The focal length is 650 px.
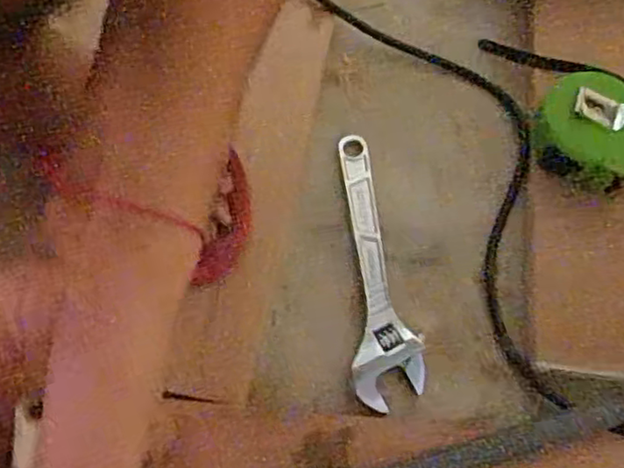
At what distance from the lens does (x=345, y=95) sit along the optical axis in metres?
0.52

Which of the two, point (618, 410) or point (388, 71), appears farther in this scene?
point (388, 71)

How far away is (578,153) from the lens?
451mm

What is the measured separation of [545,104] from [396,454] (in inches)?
10.53

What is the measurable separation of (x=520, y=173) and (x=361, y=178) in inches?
4.64

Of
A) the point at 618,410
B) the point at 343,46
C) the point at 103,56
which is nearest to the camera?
the point at 103,56

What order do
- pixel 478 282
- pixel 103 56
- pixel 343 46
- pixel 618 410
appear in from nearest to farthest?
pixel 103 56
pixel 618 410
pixel 478 282
pixel 343 46

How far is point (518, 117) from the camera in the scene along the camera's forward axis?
1.599ft

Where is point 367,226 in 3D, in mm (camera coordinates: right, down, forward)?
(39, -5, 463)

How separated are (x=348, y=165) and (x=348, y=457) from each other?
20.3 cm

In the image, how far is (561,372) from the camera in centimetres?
42.8

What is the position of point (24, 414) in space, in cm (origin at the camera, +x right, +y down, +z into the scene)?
(-9.7, 6.1, 22.1)

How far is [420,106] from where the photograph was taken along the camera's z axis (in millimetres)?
514

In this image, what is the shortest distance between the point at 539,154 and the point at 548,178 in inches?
0.76

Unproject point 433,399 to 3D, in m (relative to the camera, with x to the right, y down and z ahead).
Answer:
(0.078, 0.106, 0.418)

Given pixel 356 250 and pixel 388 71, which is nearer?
pixel 356 250

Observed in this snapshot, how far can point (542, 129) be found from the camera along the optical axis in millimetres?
473

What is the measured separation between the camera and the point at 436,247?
47.6 cm

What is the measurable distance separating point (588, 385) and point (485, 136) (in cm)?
19.2

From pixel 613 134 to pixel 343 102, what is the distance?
0.645ft

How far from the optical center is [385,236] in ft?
1.55

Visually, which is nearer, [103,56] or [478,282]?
[103,56]

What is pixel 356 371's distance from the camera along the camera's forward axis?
428 mm
